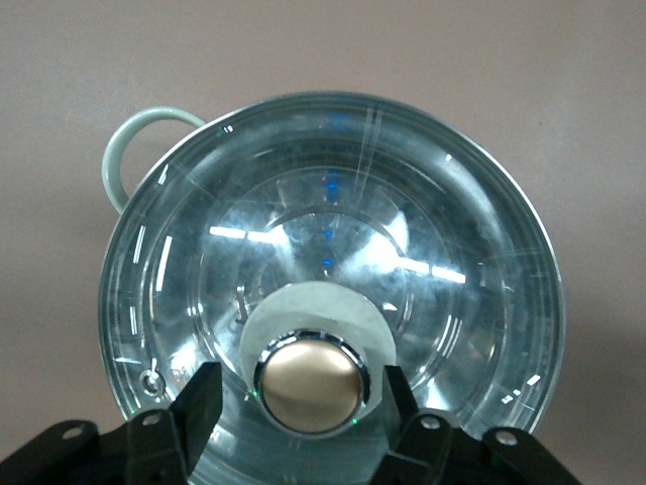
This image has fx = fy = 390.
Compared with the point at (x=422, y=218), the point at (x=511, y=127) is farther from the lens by 6.1 centimetres.
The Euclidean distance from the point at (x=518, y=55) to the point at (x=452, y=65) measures 5.3 centimetres.
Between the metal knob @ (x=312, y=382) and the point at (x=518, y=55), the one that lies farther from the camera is the point at (x=518, y=55).
